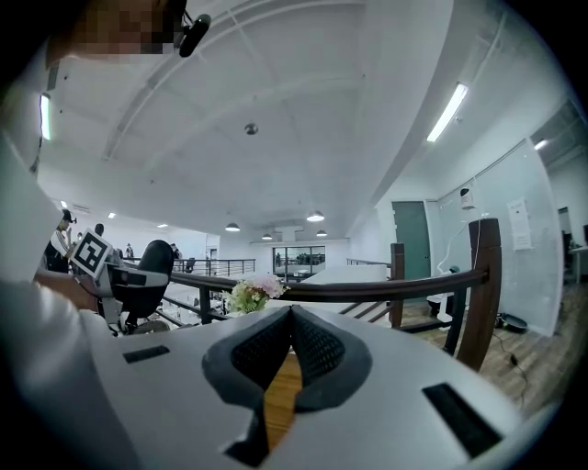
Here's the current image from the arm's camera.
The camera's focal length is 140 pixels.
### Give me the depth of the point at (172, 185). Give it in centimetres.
Approximately 311.0 cm.

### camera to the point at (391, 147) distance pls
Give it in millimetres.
Looks like 1177 mm.

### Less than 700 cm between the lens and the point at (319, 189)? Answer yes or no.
Yes.

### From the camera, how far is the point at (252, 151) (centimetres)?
273.6 cm or so.

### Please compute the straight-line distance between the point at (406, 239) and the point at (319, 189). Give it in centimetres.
My estimate is 282.2 cm.

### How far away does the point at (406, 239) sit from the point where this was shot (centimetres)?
I'd estimate 249.0 cm.

